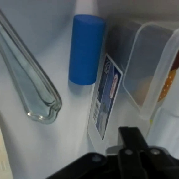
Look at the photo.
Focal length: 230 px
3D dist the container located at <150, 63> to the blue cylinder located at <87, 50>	74 mm
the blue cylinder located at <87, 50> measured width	30 mm
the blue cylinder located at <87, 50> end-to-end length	69 mm
